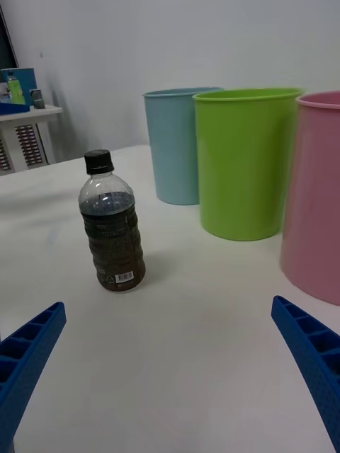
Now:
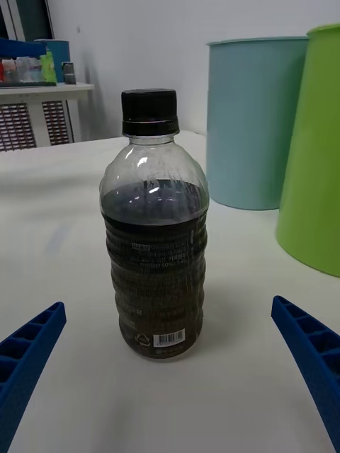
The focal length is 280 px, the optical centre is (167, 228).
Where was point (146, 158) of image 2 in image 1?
[99, 184]
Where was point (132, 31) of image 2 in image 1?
[91, 62]
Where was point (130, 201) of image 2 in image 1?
[94, 205]
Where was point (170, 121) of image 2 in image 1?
[108, 166]
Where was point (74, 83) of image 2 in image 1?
[43, 107]
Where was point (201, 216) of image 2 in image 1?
[129, 208]
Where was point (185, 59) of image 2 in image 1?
[137, 87]
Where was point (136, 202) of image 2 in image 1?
[96, 205]
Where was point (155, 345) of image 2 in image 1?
[117, 281]
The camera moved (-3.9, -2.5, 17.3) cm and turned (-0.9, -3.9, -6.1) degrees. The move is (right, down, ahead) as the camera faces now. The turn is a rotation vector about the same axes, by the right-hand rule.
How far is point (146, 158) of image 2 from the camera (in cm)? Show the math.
Match in image 1: (99, 184)
Lens distortion: small
Corrected for the turn = (99, 184) rotated by (0.9, 3.9, 6.1) degrees = (124, 174)
Parallax in x = 124 − 146 = -22 px
Pixels from centre = 124 − 167 = -43 px
Depth = (focal length × move right − pixels from centre × move ahead) ÷ parallax = (280 × (-3.9) − (-43) × 17.3) ÷ (-22) = (-1092 − (-743.9)) ÷ (-22) = -348.1 ÷ (-22) = 15.8 cm
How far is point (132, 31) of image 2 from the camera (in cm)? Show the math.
Match in image 1: (91, 62)
Lens distortion: too large to triangulate
Depth ≈ 110.2 cm
